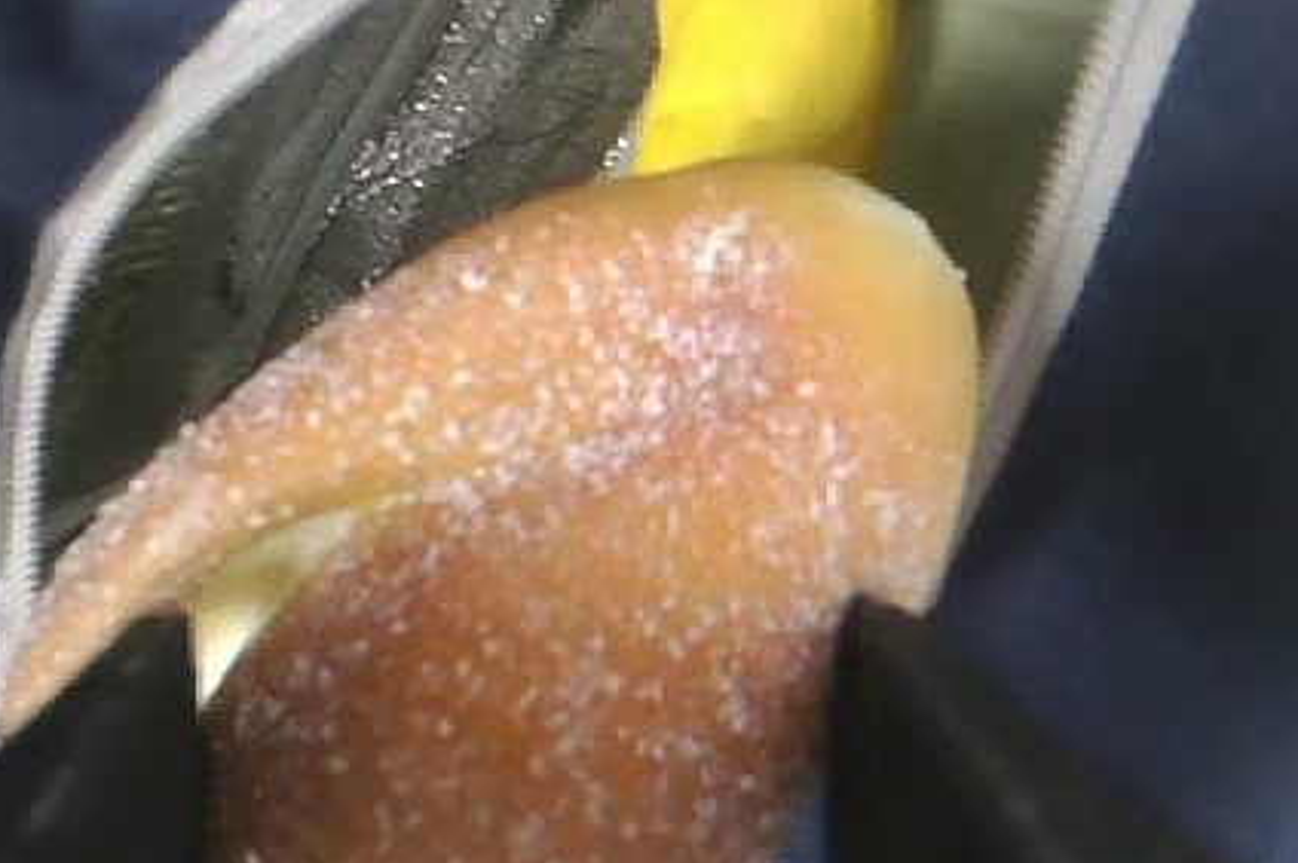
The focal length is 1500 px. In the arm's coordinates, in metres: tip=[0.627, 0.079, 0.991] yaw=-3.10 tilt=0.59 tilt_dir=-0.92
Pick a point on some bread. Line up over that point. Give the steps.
Bread: pixel (570, 488)
Where the gripper would land: (513, 715)
Offset right in the picture ≈ 0.008 m
Offset up in the picture ≈ 0.018 m
Picture right, in the arm's axes = (cos(yaw), sin(yaw)) = (cos(-3.10), sin(-3.10)) = (-0.999, -0.042)
Picture up, in the arm's axes = (-sin(yaw), cos(yaw)) = (0.042, -0.999)
Move = offset right × picture right + offset up × picture up = 0.008 × (-0.999, -0.042) + 0.018 × (0.042, -0.999) = (-0.007, -0.018) m
Target = tip + move = (0.627, 0.079) + (-0.007, -0.018) = (0.620, 0.061) m
Distance to move = √((-0.007)² + (-0.018)²) = 0.019 m
Already lined up (within 0.02 m)? 0.019 < 0.02, so yes
